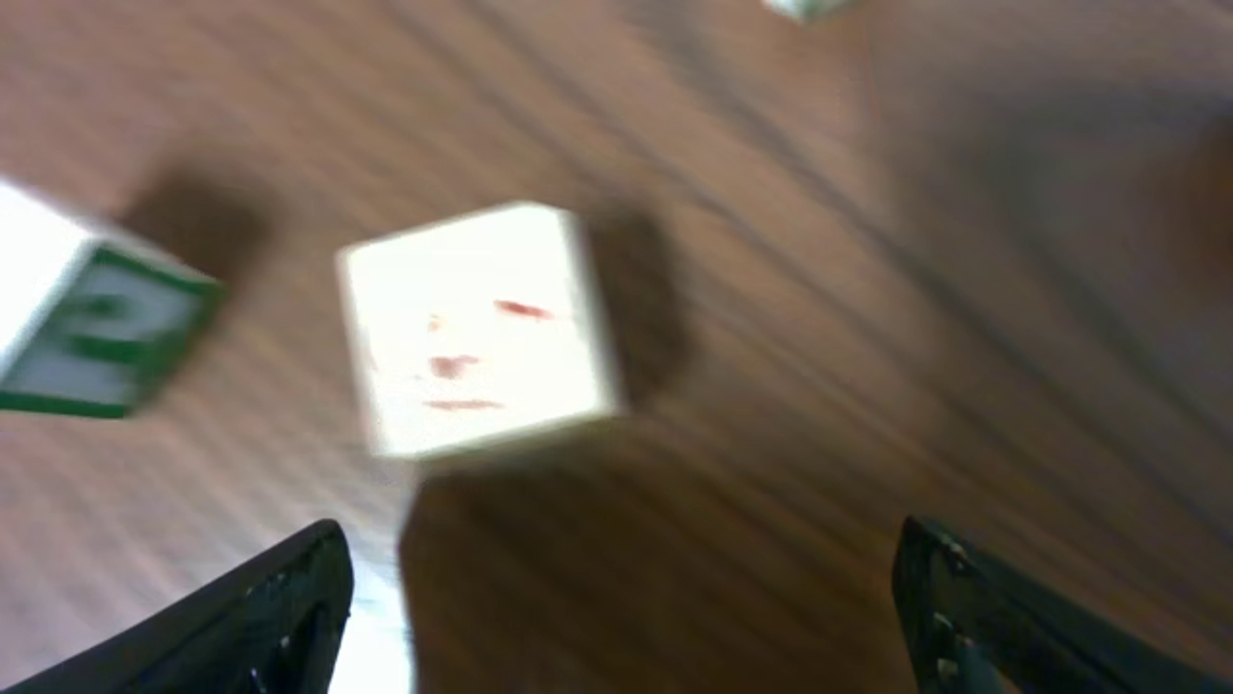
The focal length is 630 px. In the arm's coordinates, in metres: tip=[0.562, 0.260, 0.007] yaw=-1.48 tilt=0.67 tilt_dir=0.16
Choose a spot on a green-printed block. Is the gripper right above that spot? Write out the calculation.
Green-printed block: pixel (87, 317)
Spot straight below the gripper: (613, 565)
Offset right in the image ≈ -0.085 m
Offset up in the image ≈ 0.039 m
Image right, in the arm's axes = (cos(yaw), sin(yaw)) = (cos(-1.48), sin(-1.48)) = (0.091, -0.996)
Image up, in the arm's axes = (-sin(yaw), cos(yaw)) = (0.996, 0.091)
Move = offset right * image right + offset up * image up = -0.085 * (0.091, -0.996) + 0.039 * (0.996, 0.091) = (0.031, 0.088) m
Target = tip + move = (0.562, 0.260) + (0.031, 0.088) = (0.593, 0.348) m
Length of the move = sqrt(0.031^2 + 0.088^2) = 0.093 m
Lined up (within 0.02 m)? 0.093 >= 0.02, so no
